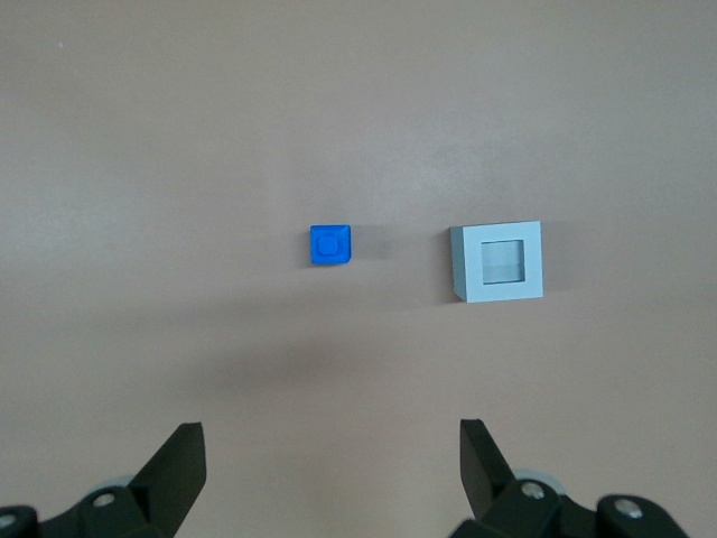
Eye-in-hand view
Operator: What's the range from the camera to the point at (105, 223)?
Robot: 23.0 inches
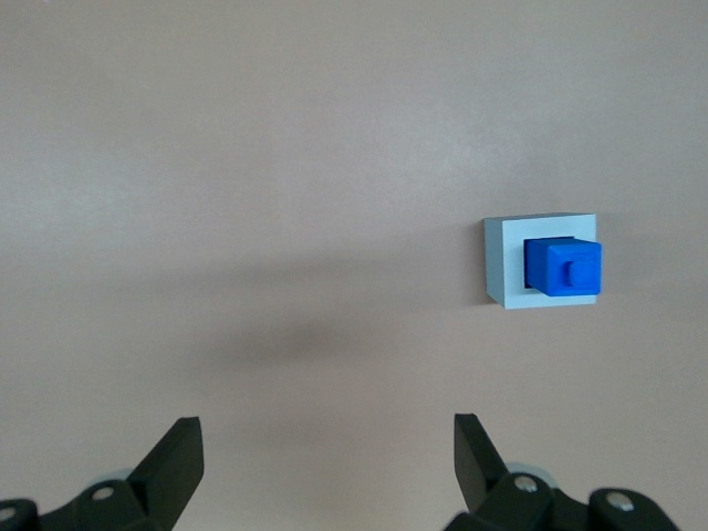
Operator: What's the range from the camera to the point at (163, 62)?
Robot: 19.5 inches
